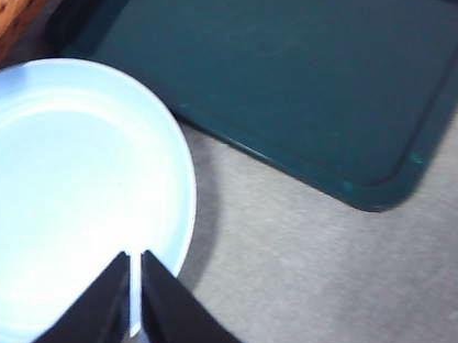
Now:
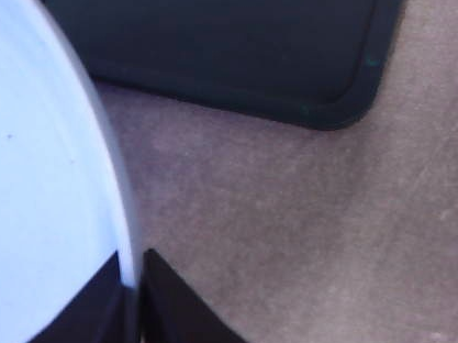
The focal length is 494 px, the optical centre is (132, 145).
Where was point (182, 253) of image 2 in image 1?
[201, 289]
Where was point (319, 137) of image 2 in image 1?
[353, 215]
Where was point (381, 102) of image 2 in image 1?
[417, 198]
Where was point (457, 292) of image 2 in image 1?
out of view
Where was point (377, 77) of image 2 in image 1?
[418, 174]
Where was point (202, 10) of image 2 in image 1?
[269, 71]
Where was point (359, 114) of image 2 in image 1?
[396, 203]
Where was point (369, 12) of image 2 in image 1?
[422, 115]
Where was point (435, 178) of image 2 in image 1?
[452, 279]
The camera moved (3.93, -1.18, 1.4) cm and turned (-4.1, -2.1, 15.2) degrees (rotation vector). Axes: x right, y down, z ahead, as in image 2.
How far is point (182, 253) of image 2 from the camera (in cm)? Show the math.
In image 1: (201, 289)
Lens distortion: small
Without the rotation = (201, 289) rotated by (4.1, 2.1, -15.2) degrees = (249, 228)
Shift in x = 249 - 182 = 67 px
Pixels from centre = 249 - 132 = 117 px
Depth = (focal length * move right - pixels from centre * move ahead) / shift = (494 * 3.93 - 117 * 1.4) / 67 = (1941.42 - 163.8) / 67 = 1777.62 / 67 = 26.5 cm
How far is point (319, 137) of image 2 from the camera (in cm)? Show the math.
In image 1: (353, 215)
Lens distortion: small
Without the rotation = (353, 215) rotated by (4.1, 2.1, -15.2) degrees = (380, 117)
Shift in x = 380 - 319 = 61 px
Pixels from centre = 380 - 132 = 248 px
Depth = (focal length * move right - pixels from centre * move ahead) / shift = (494 * 3.93 - 248 * 1.4) / 61 = (1941.42 - 347.2) / 61 = 1594.22 / 61 = 26.1 cm
